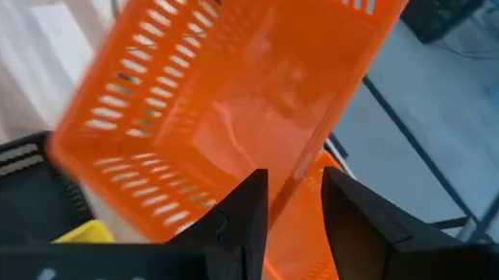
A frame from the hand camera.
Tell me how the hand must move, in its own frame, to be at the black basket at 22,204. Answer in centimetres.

left 27.2 cm / down 13.7 cm / forward 18.3 cm

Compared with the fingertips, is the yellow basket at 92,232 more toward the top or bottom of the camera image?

bottom

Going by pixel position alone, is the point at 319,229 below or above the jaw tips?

below

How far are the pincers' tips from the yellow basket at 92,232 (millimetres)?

about 277 mm

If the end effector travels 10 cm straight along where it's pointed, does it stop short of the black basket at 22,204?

yes

